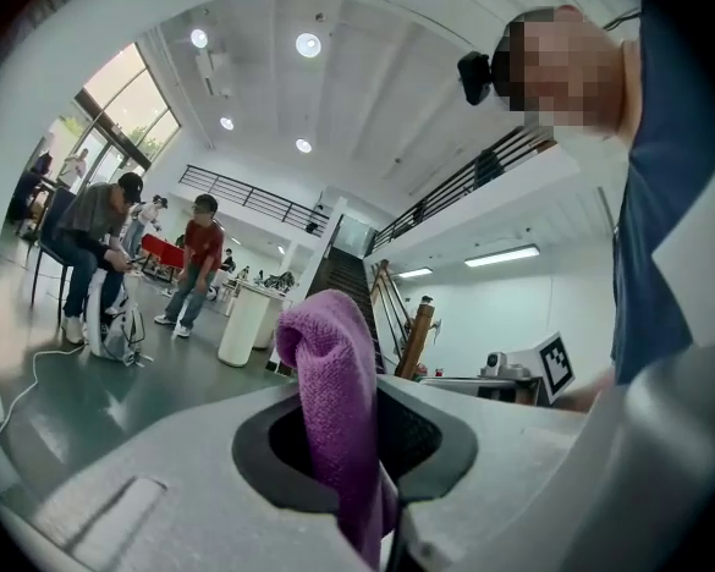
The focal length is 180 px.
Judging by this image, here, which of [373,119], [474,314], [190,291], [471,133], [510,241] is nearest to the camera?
[190,291]

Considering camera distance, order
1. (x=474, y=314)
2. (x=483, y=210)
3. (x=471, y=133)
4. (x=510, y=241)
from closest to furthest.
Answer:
(x=483, y=210) < (x=510, y=241) < (x=474, y=314) < (x=471, y=133)

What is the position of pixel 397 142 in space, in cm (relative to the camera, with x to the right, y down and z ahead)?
(120.1, -422.9, 456.1)

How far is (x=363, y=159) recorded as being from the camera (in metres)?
5.605

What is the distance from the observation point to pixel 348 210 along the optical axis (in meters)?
6.574

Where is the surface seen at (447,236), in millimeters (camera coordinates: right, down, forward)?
(1391, -762, 2627)

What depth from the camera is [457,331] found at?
299.2 cm

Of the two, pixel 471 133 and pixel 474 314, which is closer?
pixel 474 314

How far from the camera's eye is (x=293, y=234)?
5.793 metres

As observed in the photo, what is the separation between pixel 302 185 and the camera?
5994 mm

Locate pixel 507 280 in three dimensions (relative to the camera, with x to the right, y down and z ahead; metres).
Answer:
(2.339, -0.085, 2.421)

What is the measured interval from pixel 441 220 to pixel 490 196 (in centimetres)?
91.2

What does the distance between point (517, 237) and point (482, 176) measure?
1.000 m

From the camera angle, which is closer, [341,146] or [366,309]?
[366,309]

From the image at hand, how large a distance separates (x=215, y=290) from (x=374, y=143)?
5.967 m

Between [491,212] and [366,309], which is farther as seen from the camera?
[366,309]

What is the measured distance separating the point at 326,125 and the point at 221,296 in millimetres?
5666

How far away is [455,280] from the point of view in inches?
139.03

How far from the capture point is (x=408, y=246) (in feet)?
11.590

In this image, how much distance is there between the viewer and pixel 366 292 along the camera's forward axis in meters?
4.269

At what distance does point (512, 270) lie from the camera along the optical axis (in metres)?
2.381

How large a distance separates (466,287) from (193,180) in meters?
8.942

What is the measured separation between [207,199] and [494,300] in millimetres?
3845
